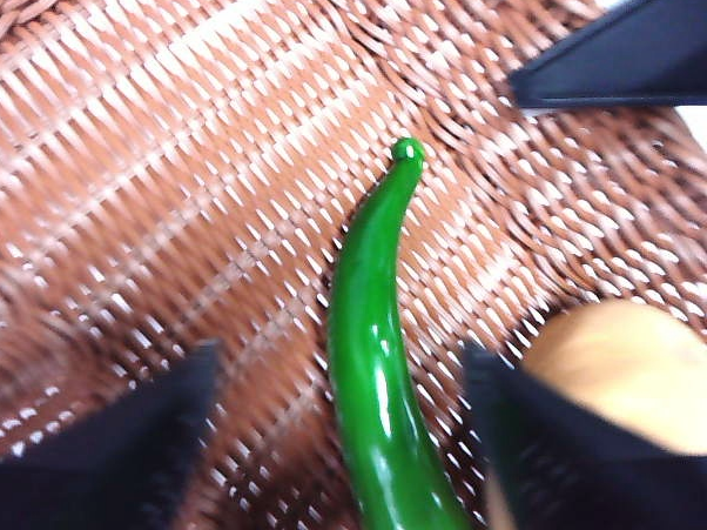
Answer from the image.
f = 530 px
I need to know whether the smooth tan potato at column 619, row 359 is less than 0.05 m from the hand's fingertips. No
